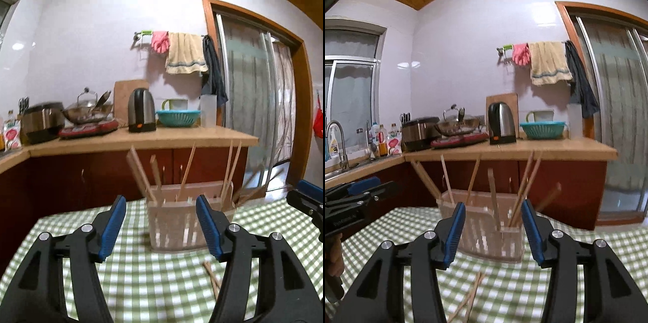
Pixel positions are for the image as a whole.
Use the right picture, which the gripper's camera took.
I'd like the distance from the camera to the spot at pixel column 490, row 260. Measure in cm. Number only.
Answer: 29.2
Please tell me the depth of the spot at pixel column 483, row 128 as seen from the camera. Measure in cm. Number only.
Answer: 124.2
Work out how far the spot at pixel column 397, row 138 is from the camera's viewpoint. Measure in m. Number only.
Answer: 1.095
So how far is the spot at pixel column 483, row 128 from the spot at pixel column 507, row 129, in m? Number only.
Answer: 0.493
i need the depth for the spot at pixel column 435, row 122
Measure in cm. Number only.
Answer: 108.6
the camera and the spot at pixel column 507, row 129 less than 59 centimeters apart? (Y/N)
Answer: N
